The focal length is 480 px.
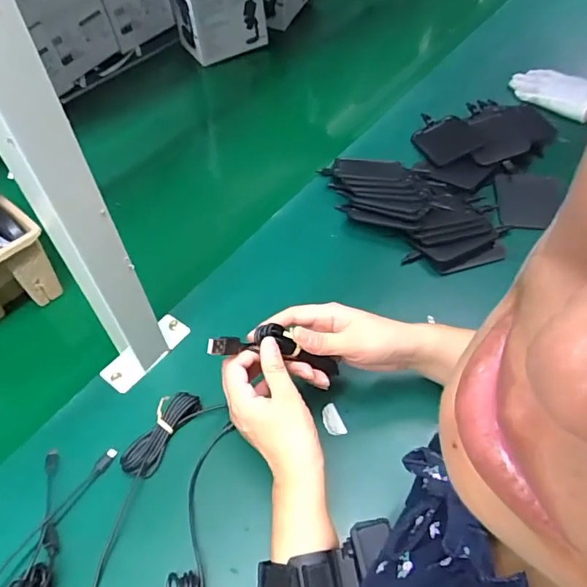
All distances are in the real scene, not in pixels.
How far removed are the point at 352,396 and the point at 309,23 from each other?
0.896m

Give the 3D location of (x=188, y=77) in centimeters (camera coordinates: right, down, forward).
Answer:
(-20.7, -42.7, 94.1)

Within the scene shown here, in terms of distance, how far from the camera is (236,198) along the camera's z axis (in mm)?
1087

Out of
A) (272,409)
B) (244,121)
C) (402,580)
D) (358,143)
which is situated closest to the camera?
(402,580)

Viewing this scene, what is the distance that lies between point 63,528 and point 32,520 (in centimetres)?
2.9

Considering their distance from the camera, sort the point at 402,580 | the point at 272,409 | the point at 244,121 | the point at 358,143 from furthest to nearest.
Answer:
the point at 244,121, the point at 358,143, the point at 272,409, the point at 402,580

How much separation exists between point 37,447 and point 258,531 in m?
0.229

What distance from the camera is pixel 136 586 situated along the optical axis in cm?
39.2

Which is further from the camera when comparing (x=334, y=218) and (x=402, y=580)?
(x=334, y=218)

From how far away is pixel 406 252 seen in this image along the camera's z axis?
1.967ft

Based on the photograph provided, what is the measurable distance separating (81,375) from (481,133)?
0.668 meters

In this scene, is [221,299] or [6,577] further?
[221,299]

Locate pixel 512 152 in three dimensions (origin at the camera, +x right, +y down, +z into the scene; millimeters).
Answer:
(312, -201, 679)

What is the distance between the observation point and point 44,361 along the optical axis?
0.603 metres

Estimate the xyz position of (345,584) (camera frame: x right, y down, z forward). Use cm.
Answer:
(3.8, 21.4, 35.1)

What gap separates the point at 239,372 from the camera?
0.401m

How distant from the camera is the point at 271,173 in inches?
47.39

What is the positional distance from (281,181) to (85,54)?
1.714 ft

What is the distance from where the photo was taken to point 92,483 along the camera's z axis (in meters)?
0.441

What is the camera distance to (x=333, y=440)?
461 millimetres

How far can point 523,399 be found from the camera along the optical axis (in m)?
0.087

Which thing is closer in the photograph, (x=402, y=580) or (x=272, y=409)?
(x=402, y=580)

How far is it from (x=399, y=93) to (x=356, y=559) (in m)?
1.540
